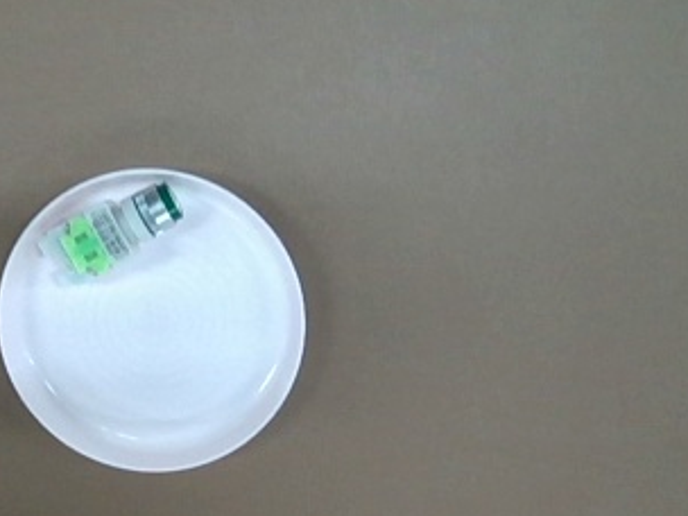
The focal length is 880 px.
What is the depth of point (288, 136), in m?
0.513
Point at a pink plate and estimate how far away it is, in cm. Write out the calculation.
Position in the image: (164, 372)
Edge pixels: (42, 211), (261, 430)
Apparent size = √((261 - 42)² + (430 - 211)²) = 310 px
Physical size ≈ 18.4 cm
Distance = focal length · physical size / apparent size = 880 · 18.4 / 310 = 52.2 cm
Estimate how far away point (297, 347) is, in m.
0.523
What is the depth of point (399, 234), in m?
0.525
